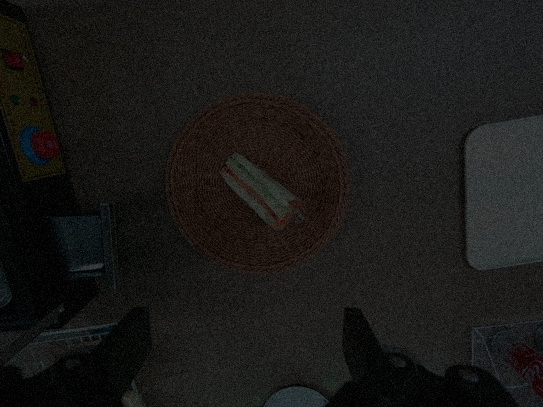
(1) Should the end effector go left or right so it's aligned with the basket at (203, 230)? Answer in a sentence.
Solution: Relative to my fingers, the basket at (203, 230) is on my left.
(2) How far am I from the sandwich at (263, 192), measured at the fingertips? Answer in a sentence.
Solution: The sandwich at (263, 192) sits 32.4 cm from the gripper's fingertips.
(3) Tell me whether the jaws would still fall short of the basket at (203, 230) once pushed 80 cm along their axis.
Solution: no
